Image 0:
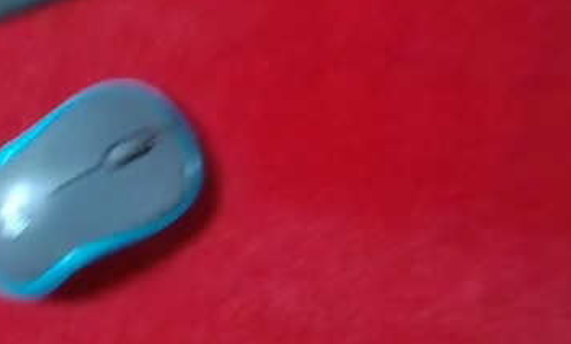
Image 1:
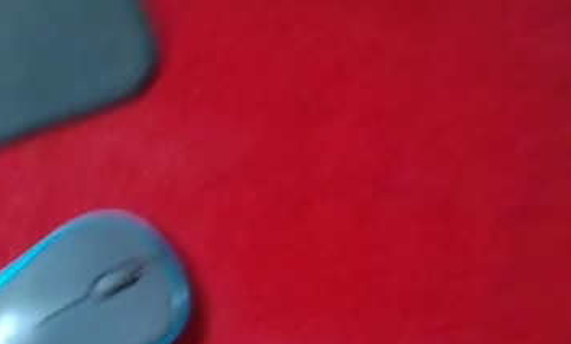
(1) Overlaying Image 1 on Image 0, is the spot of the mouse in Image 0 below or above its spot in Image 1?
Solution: above
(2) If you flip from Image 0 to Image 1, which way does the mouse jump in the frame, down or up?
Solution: down
